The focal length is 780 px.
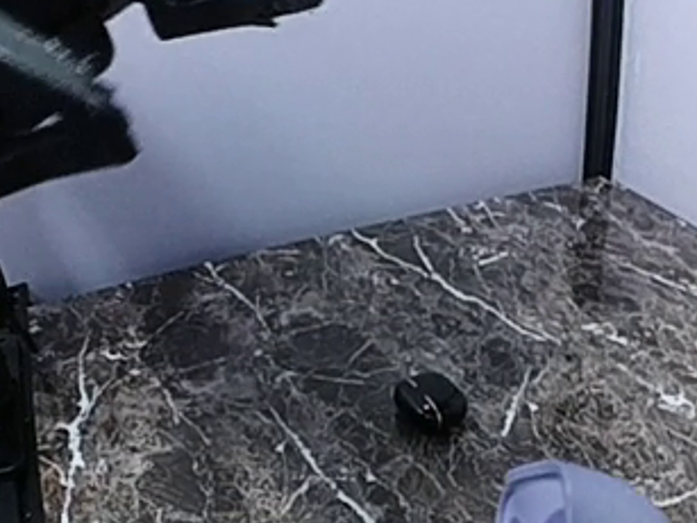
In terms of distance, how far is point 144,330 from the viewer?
2.248 feet

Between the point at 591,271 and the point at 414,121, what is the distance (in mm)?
279

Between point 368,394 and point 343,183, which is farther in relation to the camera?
point 343,183

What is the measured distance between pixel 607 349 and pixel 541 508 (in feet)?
1.87

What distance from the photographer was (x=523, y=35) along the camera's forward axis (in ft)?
2.96

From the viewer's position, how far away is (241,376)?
2.029ft

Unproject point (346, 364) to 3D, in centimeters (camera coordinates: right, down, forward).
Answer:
(-0.2, 8.3, 62.2)

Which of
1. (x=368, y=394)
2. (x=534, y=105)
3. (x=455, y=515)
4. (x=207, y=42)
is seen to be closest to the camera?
(x=455, y=515)

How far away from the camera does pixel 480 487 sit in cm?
48.8

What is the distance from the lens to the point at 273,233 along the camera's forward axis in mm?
875

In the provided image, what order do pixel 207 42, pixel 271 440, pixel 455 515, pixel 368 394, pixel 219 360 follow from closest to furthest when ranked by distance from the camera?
1. pixel 455 515
2. pixel 271 440
3. pixel 368 394
4. pixel 219 360
5. pixel 207 42

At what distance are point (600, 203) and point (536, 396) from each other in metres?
0.39

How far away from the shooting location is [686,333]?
25.02 inches

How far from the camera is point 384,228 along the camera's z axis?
2.776 ft

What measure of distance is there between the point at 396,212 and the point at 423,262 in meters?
0.17

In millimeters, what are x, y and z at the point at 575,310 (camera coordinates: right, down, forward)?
(204, 42, 679)

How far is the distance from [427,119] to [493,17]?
146 mm

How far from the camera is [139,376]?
623mm

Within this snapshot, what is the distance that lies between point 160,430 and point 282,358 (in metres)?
0.12

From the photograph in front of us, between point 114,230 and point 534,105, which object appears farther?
point 534,105

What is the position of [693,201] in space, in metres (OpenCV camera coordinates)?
(0.408, -0.077, 0.862)

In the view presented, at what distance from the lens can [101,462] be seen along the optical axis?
0.53m
